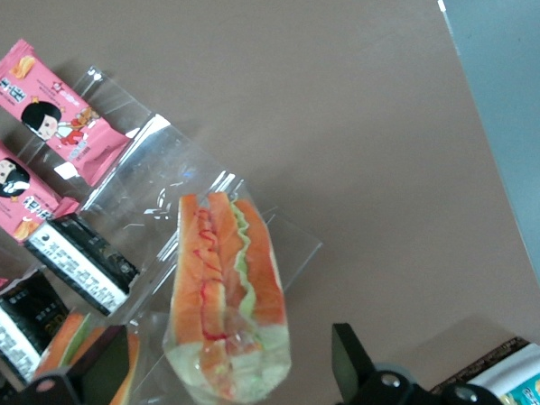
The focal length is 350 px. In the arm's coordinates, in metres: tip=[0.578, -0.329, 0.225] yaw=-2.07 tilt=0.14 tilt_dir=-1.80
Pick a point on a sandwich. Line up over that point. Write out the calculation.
Sandwich: at (227, 302)
Going straight down, the gripper lands at: (233, 327)
Offset right in the picture ~ -0.002 m
Offset up in the picture ~ 0.012 m
Picture right, in the arm's axes = (cos(yaw), sin(yaw)) = (cos(-2.07), sin(-2.07)) = (-0.479, -0.878)
Picture up, in the arm's axes = (-sin(yaw), cos(yaw)) = (0.878, -0.479)
Move = offset right * picture right + offset up * picture up = -0.002 * (-0.479, -0.878) + 0.012 * (0.878, -0.479) = (0.011, -0.004) m
Target = tip + move = (0.578, -0.329) + (0.011, -0.004) = (0.589, -0.333) m
Distance to move = sqrt(0.011**2 + (-0.004)**2) = 0.012 m
Lined up before moving (within 0.02 m)? 0.012 < 0.02, so yes
